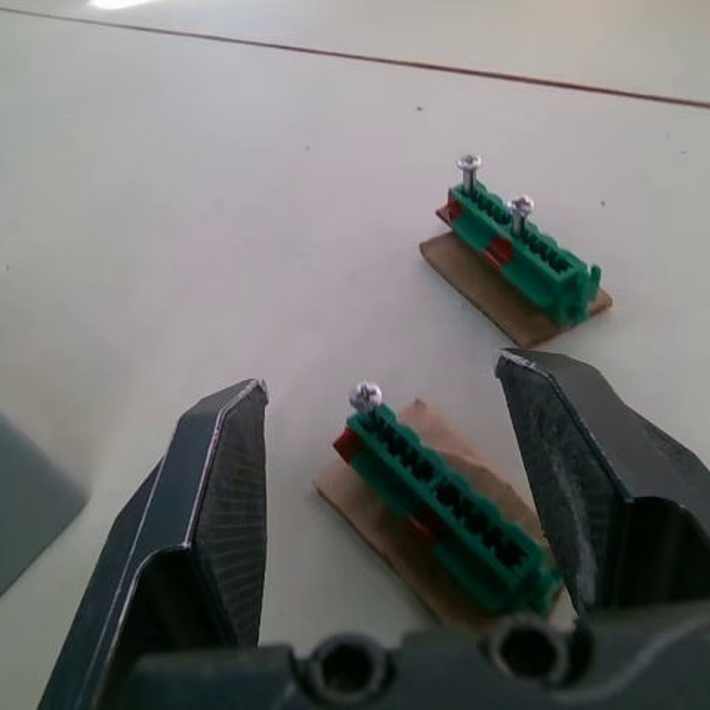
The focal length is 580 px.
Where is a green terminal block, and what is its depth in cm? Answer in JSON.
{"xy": [503, 568], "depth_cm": 9.5}
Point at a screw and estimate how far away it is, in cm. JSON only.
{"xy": [468, 163], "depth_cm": 16.1}
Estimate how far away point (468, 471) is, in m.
0.123
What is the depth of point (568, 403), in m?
0.075
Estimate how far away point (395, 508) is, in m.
0.113
